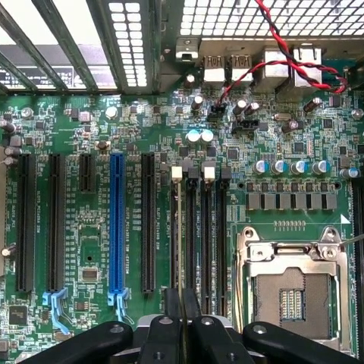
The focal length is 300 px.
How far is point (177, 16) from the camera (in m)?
0.15
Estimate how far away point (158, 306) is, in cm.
19.9
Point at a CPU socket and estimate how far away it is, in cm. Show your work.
Position in the image: (291, 292)
Edge pixels: (238, 290), (348, 289)
Span in the image = √((348 - 238)² + (290 - 289)²) = 110 px
Actual span ≈ 7.4 cm
Depth = focal length · actual span / span in the image = 300 · 7.4 / 110 = 20.2 cm
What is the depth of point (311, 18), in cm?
15.5
